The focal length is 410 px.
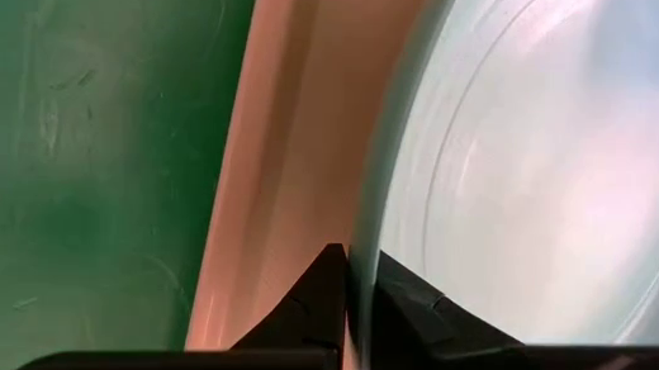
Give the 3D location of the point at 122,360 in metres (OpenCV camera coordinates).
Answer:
(-0.018, 0.015, 0.035)

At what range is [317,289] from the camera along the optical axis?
3.04 inches

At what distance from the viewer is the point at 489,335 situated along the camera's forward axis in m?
0.063

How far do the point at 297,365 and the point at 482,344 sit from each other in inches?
1.42

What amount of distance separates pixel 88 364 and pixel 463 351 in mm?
46

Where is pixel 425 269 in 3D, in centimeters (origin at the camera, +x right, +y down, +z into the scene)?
(3.1, 2.7, 13.2)

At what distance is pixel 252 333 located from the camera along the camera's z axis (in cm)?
6.2

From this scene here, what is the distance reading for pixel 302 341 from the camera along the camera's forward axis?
0.060 metres

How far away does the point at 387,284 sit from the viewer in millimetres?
81

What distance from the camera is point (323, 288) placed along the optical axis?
78 mm

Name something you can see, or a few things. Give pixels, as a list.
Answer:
- plate [550, 150]

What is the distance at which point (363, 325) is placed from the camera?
88 mm

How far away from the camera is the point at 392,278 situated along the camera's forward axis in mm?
84
